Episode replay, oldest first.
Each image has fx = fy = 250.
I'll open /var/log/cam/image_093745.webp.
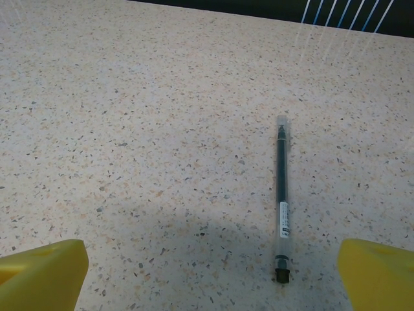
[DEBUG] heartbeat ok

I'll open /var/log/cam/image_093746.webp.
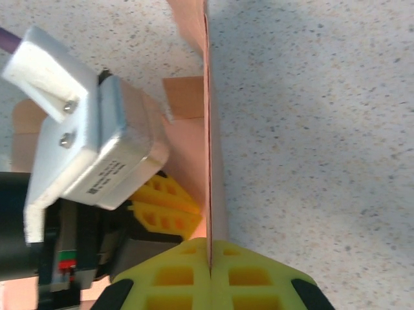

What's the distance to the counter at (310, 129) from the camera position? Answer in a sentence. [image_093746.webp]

That's 21.3 cm.

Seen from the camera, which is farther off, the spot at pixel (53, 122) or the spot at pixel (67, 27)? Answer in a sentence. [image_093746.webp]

The spot at pixel (67, 27) is deeper.

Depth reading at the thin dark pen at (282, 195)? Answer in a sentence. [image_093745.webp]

It's about 18.9 cm away.

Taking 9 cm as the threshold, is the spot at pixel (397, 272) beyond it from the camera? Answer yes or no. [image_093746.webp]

Yes.

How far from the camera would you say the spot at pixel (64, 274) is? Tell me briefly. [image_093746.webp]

Estimated at 10.8 cm.

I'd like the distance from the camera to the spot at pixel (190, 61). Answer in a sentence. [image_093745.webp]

Its depth is about 29.8 cm.

